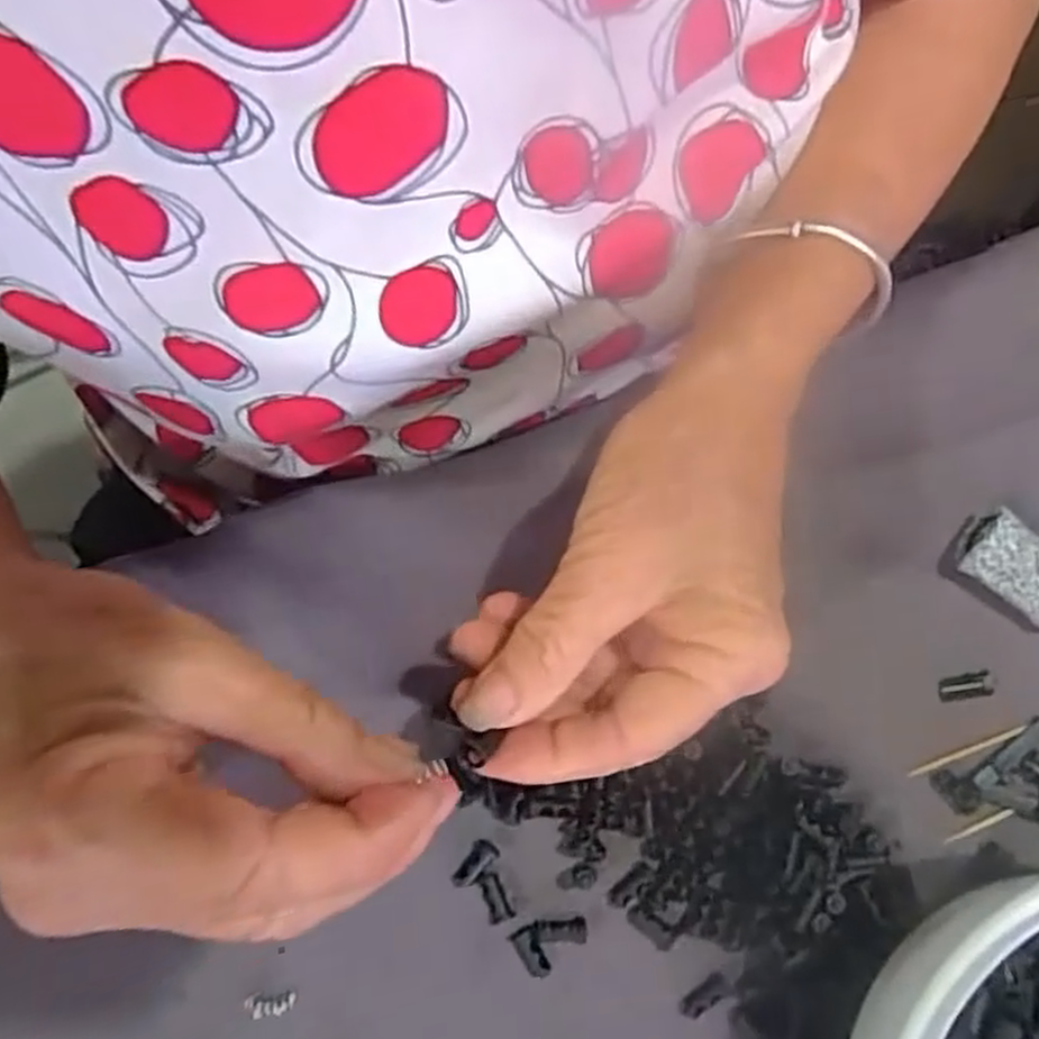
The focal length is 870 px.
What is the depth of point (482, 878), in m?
0.289
